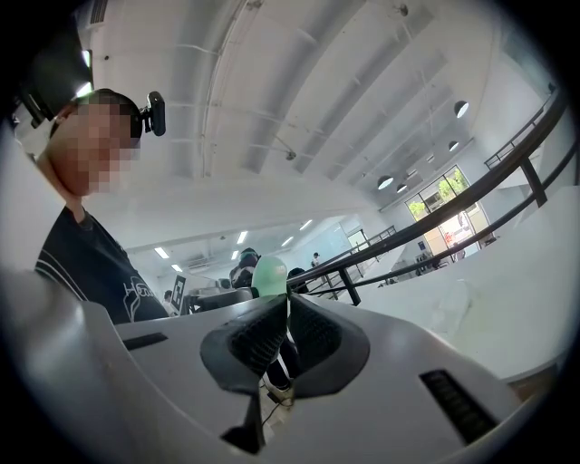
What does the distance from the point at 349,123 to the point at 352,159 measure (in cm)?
136.7

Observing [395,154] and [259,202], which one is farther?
[395,154]

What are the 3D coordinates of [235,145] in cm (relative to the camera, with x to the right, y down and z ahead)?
(-110.1, -171.5, 240.3)

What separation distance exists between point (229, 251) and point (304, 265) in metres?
3.838

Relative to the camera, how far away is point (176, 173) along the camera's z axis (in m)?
2.164

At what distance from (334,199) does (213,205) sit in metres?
3.928

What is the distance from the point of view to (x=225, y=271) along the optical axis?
6.708 m

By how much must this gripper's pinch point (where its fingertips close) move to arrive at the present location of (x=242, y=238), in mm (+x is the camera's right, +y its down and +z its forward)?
(-1681, 253, 4629)

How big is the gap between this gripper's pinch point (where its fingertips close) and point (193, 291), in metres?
0.144

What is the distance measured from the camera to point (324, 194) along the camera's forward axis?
4558mm

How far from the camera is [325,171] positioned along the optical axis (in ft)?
15.325

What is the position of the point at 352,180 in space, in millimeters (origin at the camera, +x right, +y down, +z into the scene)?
(2807, -2229, 5662)

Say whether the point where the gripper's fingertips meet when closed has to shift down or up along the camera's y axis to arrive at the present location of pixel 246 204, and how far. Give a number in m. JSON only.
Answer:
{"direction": "up", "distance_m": 0.637}

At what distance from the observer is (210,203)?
2.531 m

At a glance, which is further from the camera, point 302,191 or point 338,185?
point 338,185

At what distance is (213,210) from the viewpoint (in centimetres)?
253.1

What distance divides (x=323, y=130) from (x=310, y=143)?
469 mm

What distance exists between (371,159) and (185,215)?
6.193m

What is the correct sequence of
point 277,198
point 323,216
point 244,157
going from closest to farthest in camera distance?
point 244,157 < point 277,198 < point 323,216

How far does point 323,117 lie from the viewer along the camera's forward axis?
263.3cm

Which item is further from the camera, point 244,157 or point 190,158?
point 244,157

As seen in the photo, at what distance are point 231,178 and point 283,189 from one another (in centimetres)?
139.2

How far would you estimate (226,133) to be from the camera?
6.859ft

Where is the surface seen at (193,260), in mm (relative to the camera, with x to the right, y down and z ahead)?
(-4865, 1535, 6020)

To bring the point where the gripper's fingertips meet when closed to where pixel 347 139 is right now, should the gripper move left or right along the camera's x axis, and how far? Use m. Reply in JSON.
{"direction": "right", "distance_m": 1.742}

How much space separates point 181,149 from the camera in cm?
182.9

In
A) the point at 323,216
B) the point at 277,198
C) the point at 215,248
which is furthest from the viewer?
the point at 215,248
